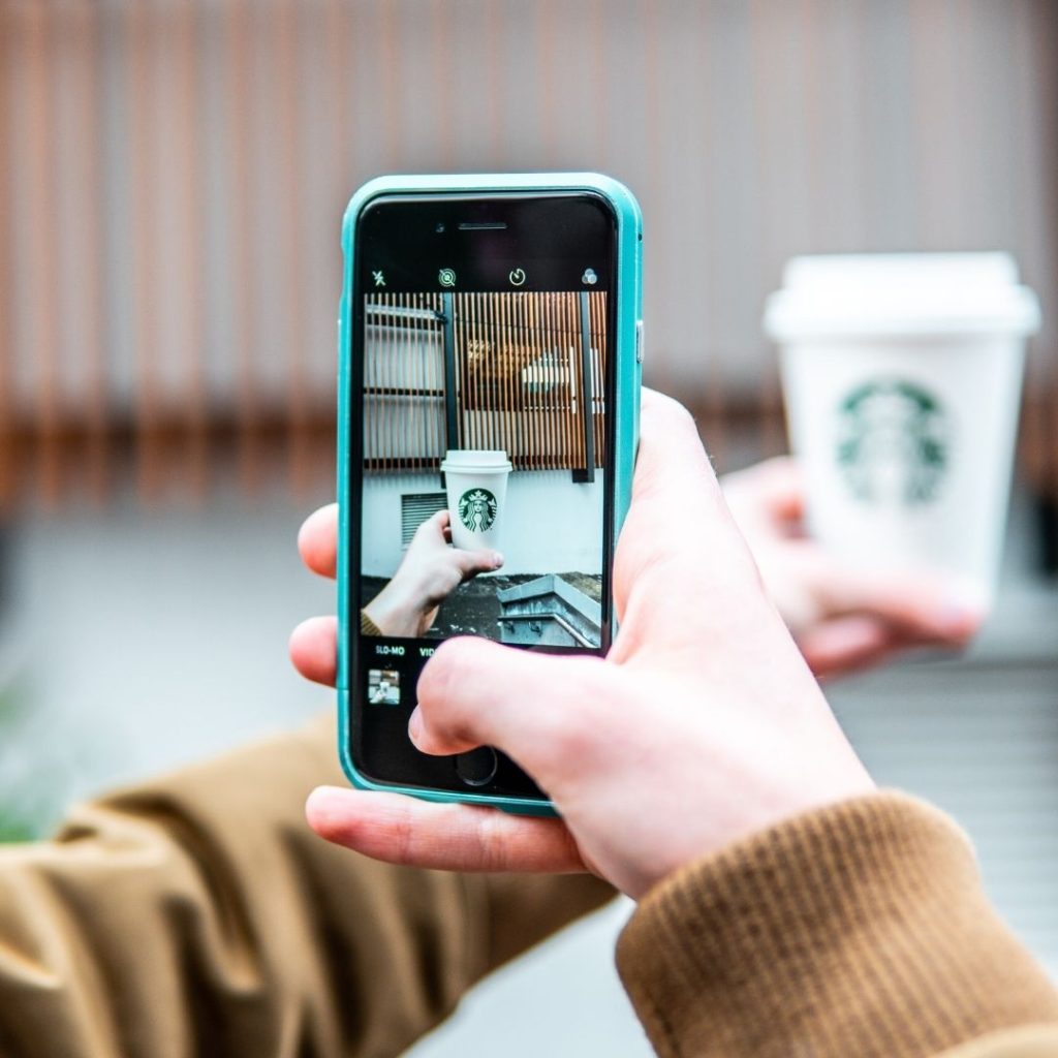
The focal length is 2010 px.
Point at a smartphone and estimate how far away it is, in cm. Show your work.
Location: (479, 443)
Edge pixels: (432, 798), (517, 179)
Size in the image = sqrt((517 - 432)**2 + (798 - 179)**2) = 625 px
Physical size ~ 13.5 cm
Distance from the camera = focal length * physical size / size in the image = 2010 * 13.5 / 625 = 43.4 cm
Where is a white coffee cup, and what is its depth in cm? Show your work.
Location: (907, 405)
Edge pixels: (884, 256), (970, 599)
Size in the image = sqrt((970 - 884)**2 + (599 - 256)**2) = 354 px
Physical size ~ 12.0 cm
Distance from the camera = focal length * physical size / size in the image = 2010 * 12.0 / 354 = 68.1 cm
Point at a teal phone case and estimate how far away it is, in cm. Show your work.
Location: (621, 400)
Edge pixels: (394, 791), (547, 173)
Size in the image = sqrt((547 - 394)**2 + (791 - 173)**2) = 637 px
Physical size ~ 13.8 cm
Distance from the camera = focal length * physical size / size in the image = 2010 * 13.8 / 637 = 43.5 cm
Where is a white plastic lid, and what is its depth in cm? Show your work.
Location: (901, 298)
Edge pixels: (768, 300), (1034, 296)
Size in the image = sqrt((1034 - 768)**2 + (300 - 296)**2) = 266 px
Physical size ~ 9.5 cm
Distance from the camera = focal length * physical size / size in the image = 2010 * 9.5 / 266 = 71.8 cm
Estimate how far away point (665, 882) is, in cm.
37.0
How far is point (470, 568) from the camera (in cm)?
42.6
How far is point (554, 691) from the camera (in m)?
0.385
